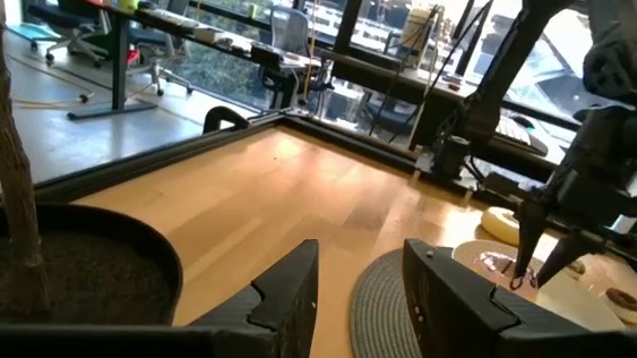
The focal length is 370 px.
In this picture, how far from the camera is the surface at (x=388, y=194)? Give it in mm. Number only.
621
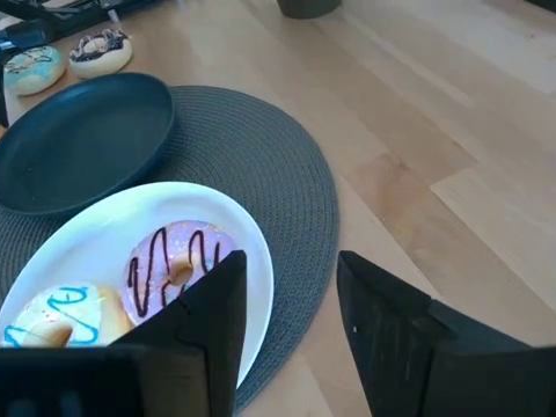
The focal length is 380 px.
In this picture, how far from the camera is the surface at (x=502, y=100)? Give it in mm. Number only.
337
